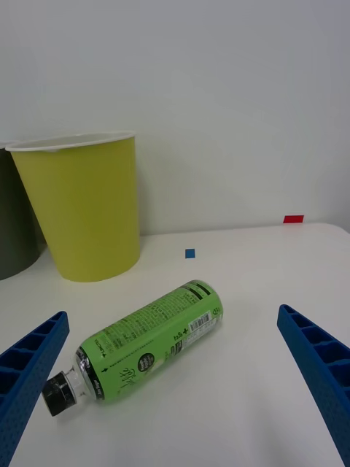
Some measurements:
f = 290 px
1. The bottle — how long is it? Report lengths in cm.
Probably 20.7 centimetres.
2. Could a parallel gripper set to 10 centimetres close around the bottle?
yep
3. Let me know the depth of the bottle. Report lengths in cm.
The bottle sits about 28.8 centimetres away.
